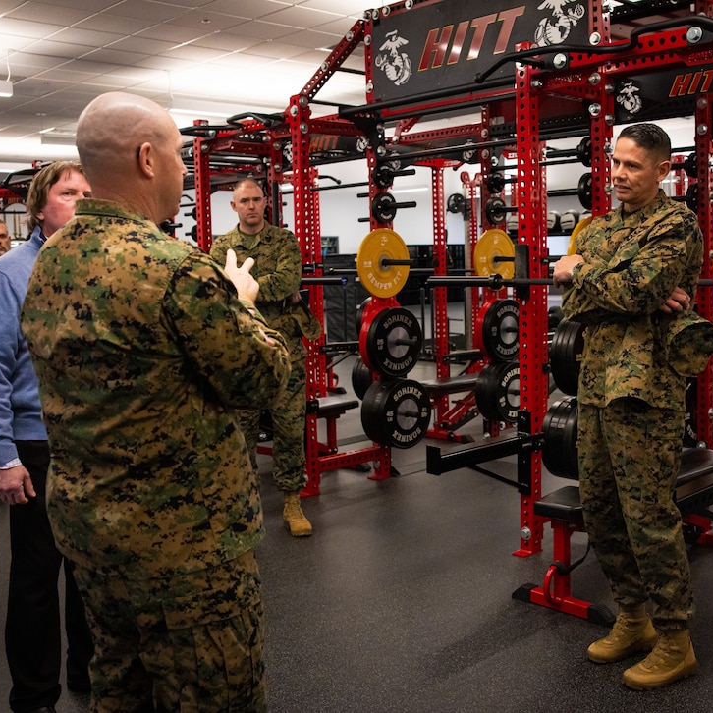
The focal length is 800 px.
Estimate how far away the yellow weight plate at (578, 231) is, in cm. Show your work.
Endpoints: (588, 214), (566, 255)
Actual span ≈ 20.5 cm
Apparent span = sqrt((588 - 566)^2 + (255 - 214)^2) = 47 px
Distance = focal length * actual span / apparent span = 800 * 20.5 / 47 = 348.9 cm
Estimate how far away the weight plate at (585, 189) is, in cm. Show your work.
Endpoints: (587, 172), (588, 210)
Actual span ≈ 20.6 cm
Apparent span = sqrt((588 - 587)^2 + (210 - 172)^2) = 38 px
Distance = focal length * actual span / apparent span = 800 * 20.6 / 38 = 433.7 cm
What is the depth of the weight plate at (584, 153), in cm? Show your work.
Endpoints: (585, 136), (586, 166)
Actual span ≈ 14.6 cm
Apparent span = sqrt((586 - 585)^2 + (166 - 136)^2) = 30 px
Distance = focal length * actual span / apparent span = 800 * 14.6 / 30 = 389.3 cm
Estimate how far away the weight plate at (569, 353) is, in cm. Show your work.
Endpoints: (570, 321), (561, 391)
Actual span ≈ 33.1 cm
Apparent span = sqrt((570 - 561)^2 + (391 - 321)^2) = 71 px
Distance = focal length * actual span / apparent span = 800 * 33.1 / 71 = 373.0 cm
